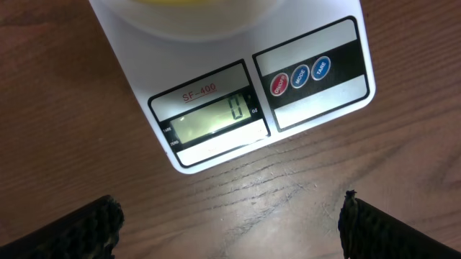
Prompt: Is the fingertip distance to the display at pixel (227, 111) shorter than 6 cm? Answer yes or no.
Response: No.

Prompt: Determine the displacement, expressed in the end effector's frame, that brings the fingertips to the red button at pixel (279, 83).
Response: 3.1 cm right, then 3.2 cm up, then 8.0 cm forward.

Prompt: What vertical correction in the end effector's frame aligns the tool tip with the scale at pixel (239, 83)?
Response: 3.2 cm up.

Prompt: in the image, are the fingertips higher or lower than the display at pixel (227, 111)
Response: Lower.

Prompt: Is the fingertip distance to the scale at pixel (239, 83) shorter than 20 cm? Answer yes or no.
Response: Yes.

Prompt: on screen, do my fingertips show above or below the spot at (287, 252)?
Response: Above.

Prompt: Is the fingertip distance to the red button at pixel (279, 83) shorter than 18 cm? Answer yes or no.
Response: Yes.

